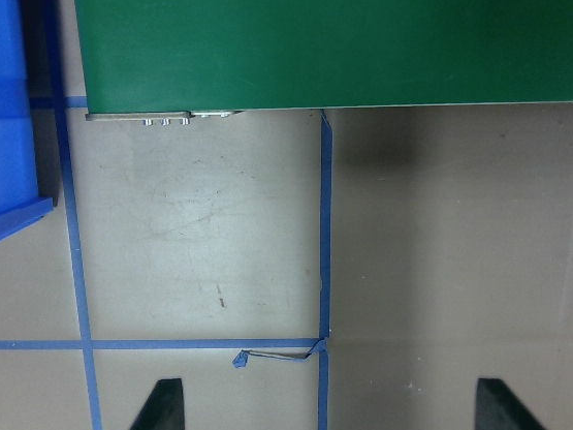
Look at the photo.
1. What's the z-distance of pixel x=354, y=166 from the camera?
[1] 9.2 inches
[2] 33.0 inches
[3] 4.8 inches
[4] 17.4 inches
4
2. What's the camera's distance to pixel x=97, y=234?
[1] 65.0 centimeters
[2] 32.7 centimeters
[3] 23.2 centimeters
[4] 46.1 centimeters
4
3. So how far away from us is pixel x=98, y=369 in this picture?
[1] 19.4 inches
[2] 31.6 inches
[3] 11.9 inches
1
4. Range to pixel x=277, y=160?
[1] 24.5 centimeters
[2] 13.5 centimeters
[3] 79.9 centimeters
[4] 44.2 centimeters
4
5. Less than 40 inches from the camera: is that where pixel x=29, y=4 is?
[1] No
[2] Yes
2
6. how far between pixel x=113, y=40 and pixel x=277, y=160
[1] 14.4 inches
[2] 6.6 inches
2
